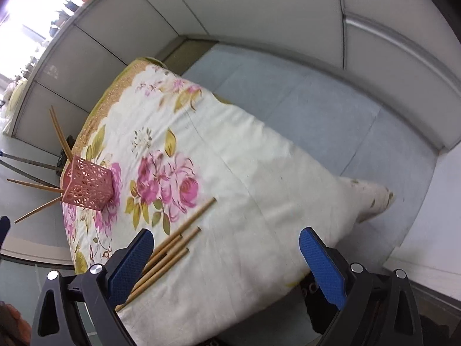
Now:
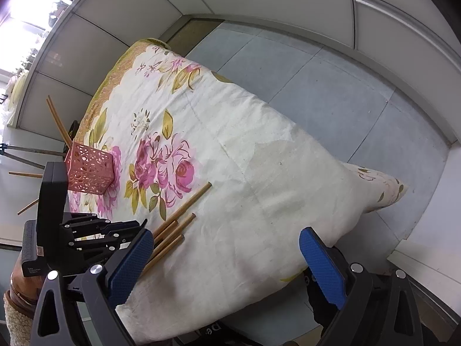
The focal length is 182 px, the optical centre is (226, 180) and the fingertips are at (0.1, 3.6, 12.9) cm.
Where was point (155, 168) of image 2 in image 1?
[158, 185]
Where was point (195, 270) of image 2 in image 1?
[200, 281]
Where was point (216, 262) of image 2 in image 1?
[222, 272]
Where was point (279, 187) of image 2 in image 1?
[280, 199]
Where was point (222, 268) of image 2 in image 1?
[228, 277]
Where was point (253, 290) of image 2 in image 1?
[259, 298]
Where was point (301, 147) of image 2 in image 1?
[299, 163]
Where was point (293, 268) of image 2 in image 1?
[296, 273]
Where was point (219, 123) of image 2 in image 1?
[222, 142]
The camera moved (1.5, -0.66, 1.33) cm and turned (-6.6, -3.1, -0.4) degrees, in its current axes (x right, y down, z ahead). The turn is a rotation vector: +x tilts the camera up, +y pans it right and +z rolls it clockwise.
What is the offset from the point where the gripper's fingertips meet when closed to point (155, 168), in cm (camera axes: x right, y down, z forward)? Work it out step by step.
In image 1: (158, 185)
Lens distortion: small
Corrected for the turn = (158, 185) rotated by (6.6, 3.1, 0.4) degrees = (169, 164)
Parallax in x = 169 - 155 = 14 px
Pixels from centre = 169 - 226 = -57 px
Depth = (focal length * move right - pixels from centre * move ahead) / parallax = (182 * 1.5 - (-57) * 1.33) / 14 = (273 - (-75.81)) / 14 = 348.81 / 14 = 24.9 cm
Right of the camera ~ -10.3 cm
Down from the camera ~ -1.7 cm
Offset = (right, down, depth) - fingertips = (-10.3, -1.7, 24.9) - (0.1, 3.6, 12.9) = (-10.4, -5.3, 12.0) cm
Between the fingers? no
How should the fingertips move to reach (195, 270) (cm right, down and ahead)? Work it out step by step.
In image 1: (200, 281)
Lens distortion: significant, but it mostly cancels in the depth
Corrected for the turn = (200, 281) rotated by (6.6, 3.1, 0.4) degrees = (211, 254)
Parallax in x = 211 - 195 = 16 px
Pixels from centre = 211 - 226 = -15 px
Depth = (focal length * move right - pixels from centre * move ahead) / parallax = (182 * 1.5 - (-15) * 1.33) / 16 = (273 - (-19.95)) / 16 = 292.95 / 16 = 18.3 cm
Right of the camera ~ -3.5 cm
Down from the camera ~ 10.0 cm
Offset = (right, down, depth) - fingertips = (-3.5, 10.0, 18.3) - (0.1, 3.6, 12.9) = (-3.6, 6.4, 5.4) cm
Between the fingers? no
